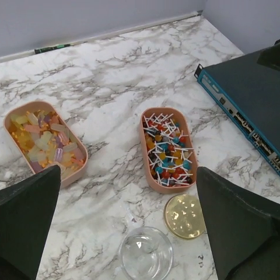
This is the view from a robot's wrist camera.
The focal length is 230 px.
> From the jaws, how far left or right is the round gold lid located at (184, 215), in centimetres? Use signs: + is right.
+9.4
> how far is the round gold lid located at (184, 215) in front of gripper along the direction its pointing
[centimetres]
8.9
